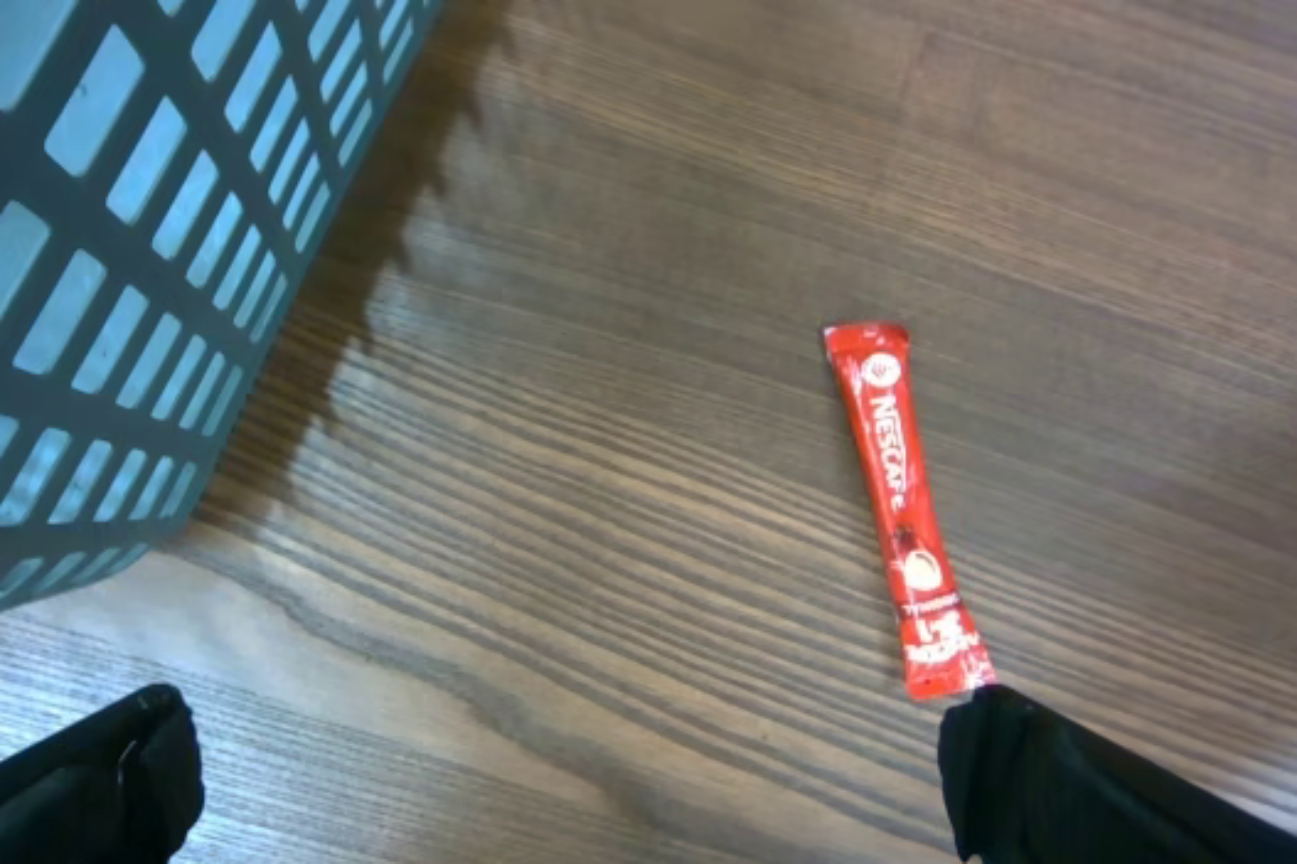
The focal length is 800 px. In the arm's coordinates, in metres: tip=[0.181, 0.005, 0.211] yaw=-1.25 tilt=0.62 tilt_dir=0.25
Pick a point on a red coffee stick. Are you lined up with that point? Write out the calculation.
Red coffee stick: pixel (951, 668)
Spot straight below the gripper: (551, 619)
Error right in the image ≈ 0.158 m
Error up in the image ≈ -0.018 m
Image right, in the arm's axes = (cos(yaw), sin(yaw)) = (cos(-1.25), sin(-1.25)) = (0.315, -0.949)
Image up, in the arm's axes = (-sin(yaw), cos(yaw)) = (0.949, 0.315)
Move = error right × image right + error up × image up = 0.158 × (0.315, -0.949) + (-0.018) × (0.949, 0.315) = (0.033, -0.156) m
New position = tip + move = (0.181, 0.005) + (0.033, -0.156) = (0.214, -0.151) m
Distance to move = √(0.033² + (-0.156)²) = 0.159 m
Lined up (within 0.02 m)? 0.159 ≥ 0.02, so no
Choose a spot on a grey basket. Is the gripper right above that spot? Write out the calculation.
Grey basket: pixel (75, 158)
Spot straight below the gripper: (551, 619)
Error right in the image ≈ -0.093 m
Error up in the image ≈ 0.094 m
Image right, in the arm's axes = (cos(yaw), sin(yaw)) = (cos(-1.25), sin(-1.25)) = (0.315, -0.949)
Image up, in the arm's axes = (-sin(yaw), cos(yaw)) = (0.949, 0.315)
Move = error right × image right + error up × image up = -0.093 × (0.315, -0.949) + 0.094 × (0.949, 0.315) = (0.060, 0.118) m
New position = tip + move = (0.181, 0.005) + (0.060, 0.118) = (0.241, 0.123) m
Distance to move = √(0.060² + 0.118²) = 0.132 m
Lined up (within 0.02 m)? 0.132 ≥ 0.02, so no
